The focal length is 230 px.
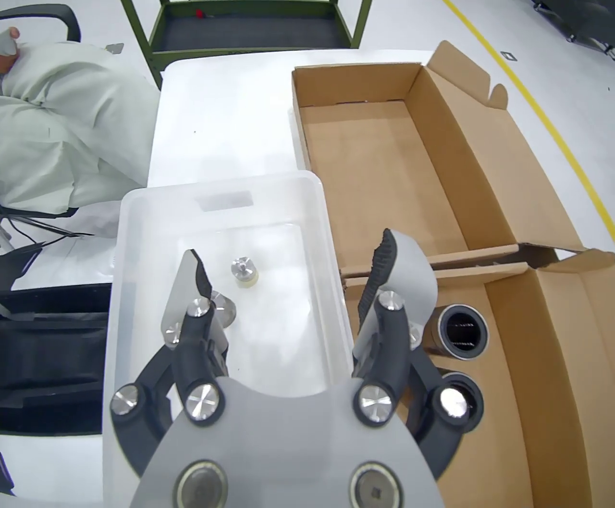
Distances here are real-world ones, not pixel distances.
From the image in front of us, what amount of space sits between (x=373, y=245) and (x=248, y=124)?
0.286 meters

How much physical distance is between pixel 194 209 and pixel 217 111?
233 mm

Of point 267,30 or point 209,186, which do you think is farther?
point 267,30

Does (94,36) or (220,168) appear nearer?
(220,168)

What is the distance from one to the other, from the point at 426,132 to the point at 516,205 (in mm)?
173

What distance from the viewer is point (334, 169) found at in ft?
1.152

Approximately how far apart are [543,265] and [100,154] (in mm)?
706

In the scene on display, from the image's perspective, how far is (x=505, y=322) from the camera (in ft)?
0.868

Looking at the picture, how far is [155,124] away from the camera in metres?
0.409

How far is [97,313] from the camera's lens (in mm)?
597

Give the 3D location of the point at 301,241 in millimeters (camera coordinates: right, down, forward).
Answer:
(2, -5, 310)

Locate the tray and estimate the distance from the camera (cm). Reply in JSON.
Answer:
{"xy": [216, 189], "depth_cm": 23.4}

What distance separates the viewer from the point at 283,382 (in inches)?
10.00

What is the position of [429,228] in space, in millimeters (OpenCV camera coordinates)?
(181, -24, 318)

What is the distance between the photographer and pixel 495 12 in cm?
192.2

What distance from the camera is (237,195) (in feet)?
0.812

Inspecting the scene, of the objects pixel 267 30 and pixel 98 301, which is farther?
pixel 267 30

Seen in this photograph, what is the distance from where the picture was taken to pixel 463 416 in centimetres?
6.4
